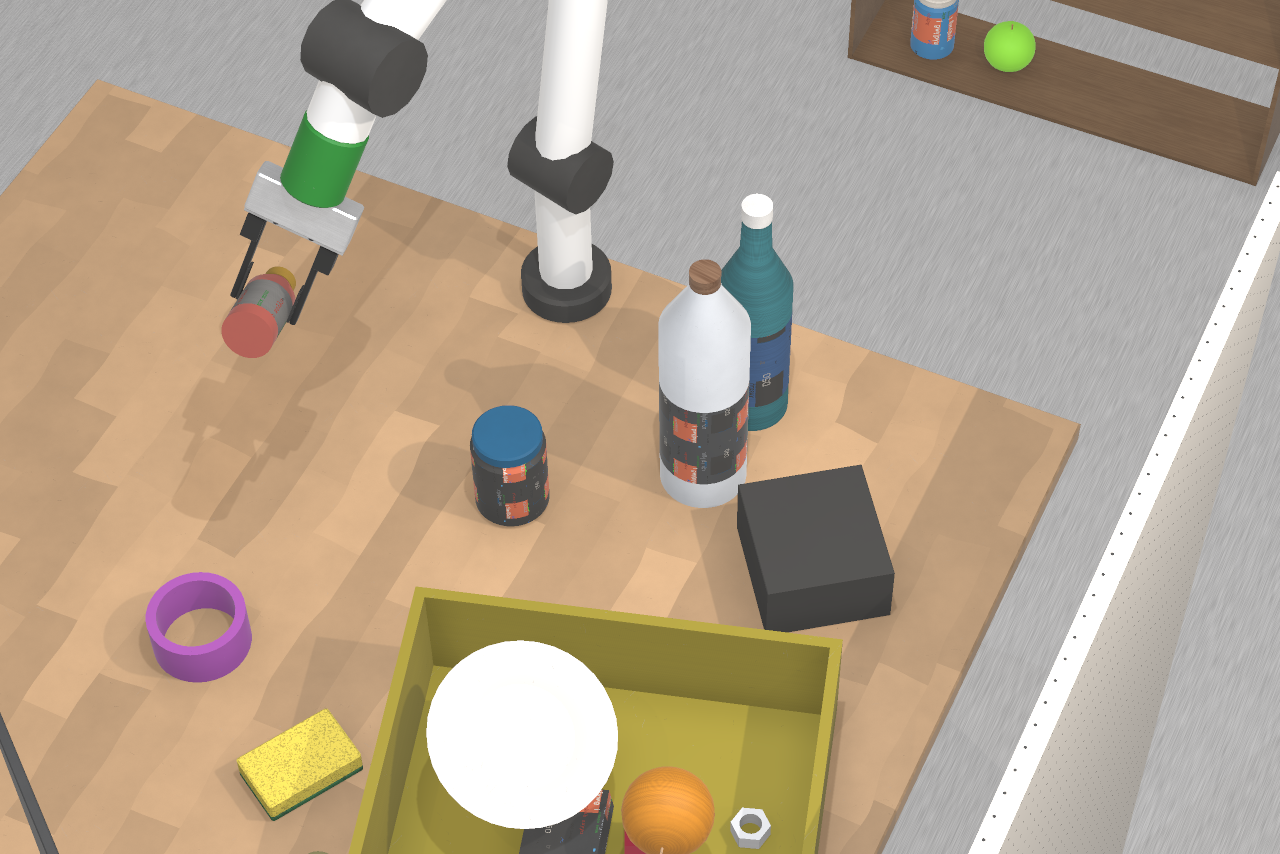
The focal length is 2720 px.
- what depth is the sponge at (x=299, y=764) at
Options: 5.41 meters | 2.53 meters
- 2.53 meters
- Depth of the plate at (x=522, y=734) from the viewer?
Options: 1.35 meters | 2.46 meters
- 2.46 meters
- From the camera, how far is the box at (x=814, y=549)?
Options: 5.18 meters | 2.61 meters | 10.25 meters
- 2.61 meters
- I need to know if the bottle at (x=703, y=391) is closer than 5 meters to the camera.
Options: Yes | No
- Yes
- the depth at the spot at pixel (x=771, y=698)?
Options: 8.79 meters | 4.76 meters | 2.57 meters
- 2.57 meters
